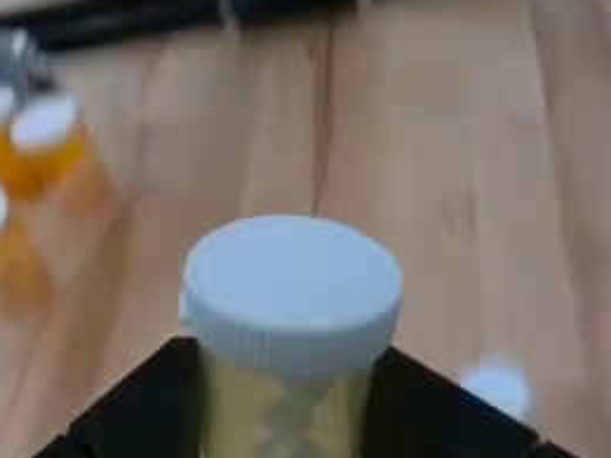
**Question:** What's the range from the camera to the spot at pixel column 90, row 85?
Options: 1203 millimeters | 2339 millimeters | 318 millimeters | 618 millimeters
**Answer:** 618 millimeters

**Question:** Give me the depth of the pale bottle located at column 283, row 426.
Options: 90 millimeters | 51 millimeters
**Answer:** 90 millimeters

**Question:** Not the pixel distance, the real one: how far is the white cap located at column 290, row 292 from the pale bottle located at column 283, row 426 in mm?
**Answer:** 17 millimeters

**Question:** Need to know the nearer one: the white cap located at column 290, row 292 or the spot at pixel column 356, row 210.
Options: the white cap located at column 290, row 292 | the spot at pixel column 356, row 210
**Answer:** the white cap located at column 290, row 292

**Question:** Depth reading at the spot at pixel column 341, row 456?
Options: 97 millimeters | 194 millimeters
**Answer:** 97 millimeters

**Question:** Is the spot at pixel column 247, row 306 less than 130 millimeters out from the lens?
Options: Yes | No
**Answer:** Yes

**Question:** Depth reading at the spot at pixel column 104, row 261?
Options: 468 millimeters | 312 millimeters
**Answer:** 468 millimeters

